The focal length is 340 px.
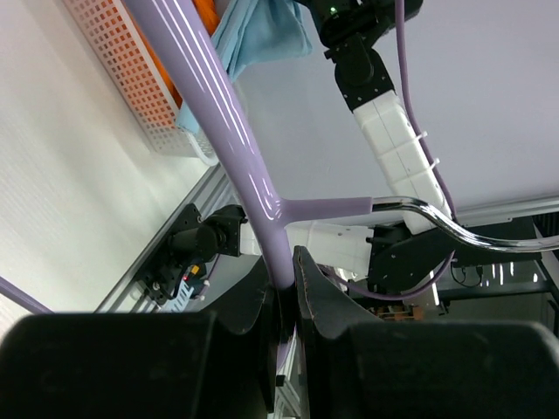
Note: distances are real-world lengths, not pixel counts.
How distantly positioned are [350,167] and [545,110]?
379mm

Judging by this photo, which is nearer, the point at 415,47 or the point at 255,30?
the point at 255,30

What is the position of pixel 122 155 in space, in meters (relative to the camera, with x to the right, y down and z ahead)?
(-0.248, -0.083, 0.521)

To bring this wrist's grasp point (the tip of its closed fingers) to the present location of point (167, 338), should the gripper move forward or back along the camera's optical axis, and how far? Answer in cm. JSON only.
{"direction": "back", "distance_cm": 11.3}

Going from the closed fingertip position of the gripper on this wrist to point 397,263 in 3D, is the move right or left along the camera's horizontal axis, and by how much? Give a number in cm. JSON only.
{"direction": "right", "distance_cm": 14.5}

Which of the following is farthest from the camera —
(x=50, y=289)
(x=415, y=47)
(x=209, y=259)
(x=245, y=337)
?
(x=415, y=47)

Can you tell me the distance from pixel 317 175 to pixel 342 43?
0.431 m

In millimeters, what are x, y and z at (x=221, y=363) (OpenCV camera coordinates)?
(-9, 22, 48)

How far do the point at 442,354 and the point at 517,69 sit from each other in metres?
0.743

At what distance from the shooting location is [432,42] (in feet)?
1.974

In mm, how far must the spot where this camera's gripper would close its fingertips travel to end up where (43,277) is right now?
363

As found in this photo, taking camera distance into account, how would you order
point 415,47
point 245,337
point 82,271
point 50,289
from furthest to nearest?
1. point 415,47
2. point 82,271
3. point 50,289
4. point 245,337

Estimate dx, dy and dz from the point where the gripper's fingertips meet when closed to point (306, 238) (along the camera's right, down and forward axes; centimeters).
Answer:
(3.1, 2.2, 33.7)

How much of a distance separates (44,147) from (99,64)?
0.174 m

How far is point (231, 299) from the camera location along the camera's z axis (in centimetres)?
8.8

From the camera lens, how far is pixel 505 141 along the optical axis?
67.6cm

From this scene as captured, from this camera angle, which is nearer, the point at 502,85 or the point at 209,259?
the point at 209,259

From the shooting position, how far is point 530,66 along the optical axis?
0.593m

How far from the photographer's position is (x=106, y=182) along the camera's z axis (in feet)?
1.589

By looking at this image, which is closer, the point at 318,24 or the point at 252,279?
the point at 252,279

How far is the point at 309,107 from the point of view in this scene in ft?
2.366

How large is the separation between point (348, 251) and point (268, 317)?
0.388 meters

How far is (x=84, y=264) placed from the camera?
1.415ft

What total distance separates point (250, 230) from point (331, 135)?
0.342 meters

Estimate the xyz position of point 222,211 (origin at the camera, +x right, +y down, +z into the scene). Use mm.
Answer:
(-98, 3, 543)

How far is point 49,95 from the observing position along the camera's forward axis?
16.72 inches

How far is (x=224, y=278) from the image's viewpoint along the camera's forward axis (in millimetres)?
728
